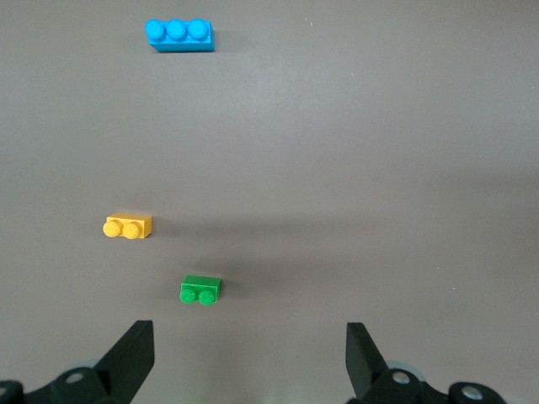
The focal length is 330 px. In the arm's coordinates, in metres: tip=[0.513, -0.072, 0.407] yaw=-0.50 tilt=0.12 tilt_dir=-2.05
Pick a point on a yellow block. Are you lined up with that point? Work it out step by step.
Yellow block: at (131, 226)
Going straight down, the gripper lands at: (265, 192)
Error right in the picture ~ -0.218 m
Error up in the picture ~ -0.044 m
Picture right, in the arm's axes = (cos(yaw), sin(yaw)) = (cos(-0.50), sin(-0.50)) = (0.878, -0.479)
Picture up, in the arm's axes = (-sin(yaw), cos(yaw)) = (0.479, 0.878)
Move = error right * picture right + error up * picture up = -0.218 * (0.878, -0.479) + (-0.044) * (0.479, 0.878) = (-0.212, 0.066) m
New position = tip + move = (0.513, -0.072) + (-0.212, 0.066) = (0.301, -0.006) m
Length of the move = sqrt((-0.212)**2 + 0.066**2) = 0.222 m
Lined up (within 0.02 m)? 0.222 >= 0.02, so no
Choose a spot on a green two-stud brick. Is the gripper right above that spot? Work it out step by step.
Green two-stud brick: at (203, 289)
Going straight down, the gripper lands at: (265, 192)
Error right in the picture ~ -0.111 m
Error up in the picture ~ -0.161 m
Picture right, in the arm's axes = (cos(yaw), sin(yaw)) = (cos(-0.50), sin(-0.50)) = (0.878, -0.479)
Picture up, in the arm's axes = (-sin(yaw), cos(yaw)) = (0.479, 0.878)
Move = error right * picture right + error up * picture up = -0.111 * (0.878, -0.479) + (-0.161) * (0.479, 0.878) = (-0.175, -0.088) m
New position = tip + move = (0.513, -0.072) + (-0.175, -0.088) = (0.338, -0.160) m
Length of the move = sqrt((-0.175)**2 + (-0.088)**2) = 0.196 m
Lined up (within 0.02 m)? 0.196 >= 0.02, so no
